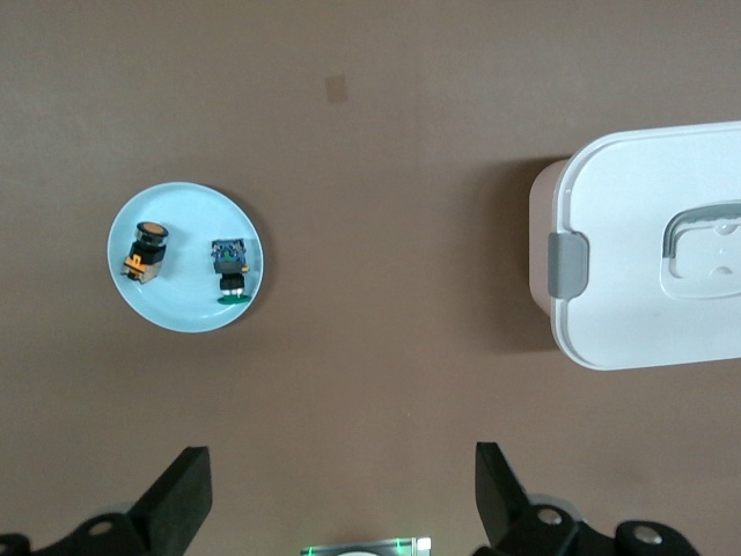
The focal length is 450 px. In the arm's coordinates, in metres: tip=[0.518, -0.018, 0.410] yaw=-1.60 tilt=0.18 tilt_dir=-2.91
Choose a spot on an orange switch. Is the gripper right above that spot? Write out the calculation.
Orange switch: pixel (146, 248)
Where the gripper would land: (350, 246)
Gap right in the image ≈ -0.235 m
Gap up in the image ≈ 0.011 m
Image right, in the arm's axes = (cos(yaw), sin(yaw)) = (cos(-1.60), sin(-1.60)) = (-0.029, -1.000)
Image up, in the arm's axes = (-sin(yaw), cos(yaw)) = (1.000, -0.029)
Move = gap right × image right + gap up × image up = -0.235 × (-0.029, -1.000) + 0.011 × (1.000, -0.029) = (0.018, 0.235) m
New position = tip + move = (0.518, -0.018) + (0.018, 0.235) = (0.536, 0.217) m
Distance to move = √(0.018² + 0.235²) = 0.236 m
Lined up (within 0.02 m)? 0.236 ≥ 0.02, so no
